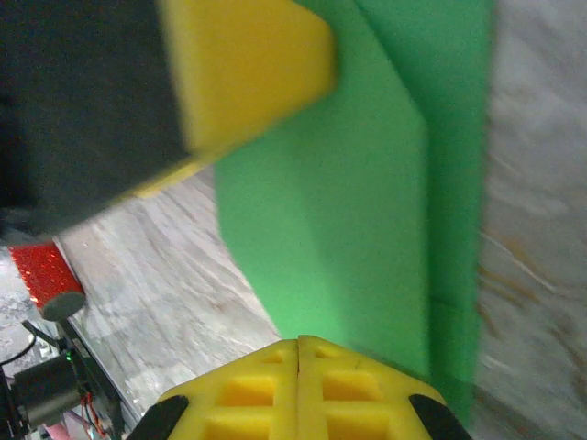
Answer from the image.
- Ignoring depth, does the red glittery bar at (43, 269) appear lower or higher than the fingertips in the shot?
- The red glittery bar at (43, 269) is higher in the shot.
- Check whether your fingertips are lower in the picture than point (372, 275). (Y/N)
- Y.
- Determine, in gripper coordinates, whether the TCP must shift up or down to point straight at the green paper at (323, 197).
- Go up.
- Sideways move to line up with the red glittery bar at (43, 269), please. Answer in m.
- About 0.244 meters to the left.
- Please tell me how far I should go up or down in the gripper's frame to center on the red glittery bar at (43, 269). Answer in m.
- Shift 0.119 meters down.
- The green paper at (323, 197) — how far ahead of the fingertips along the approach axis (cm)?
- Around 2.5 centimeters to go.
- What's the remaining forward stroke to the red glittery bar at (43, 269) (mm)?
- Something like 223 millimeters.
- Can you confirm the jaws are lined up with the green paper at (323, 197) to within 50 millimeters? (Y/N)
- Y.
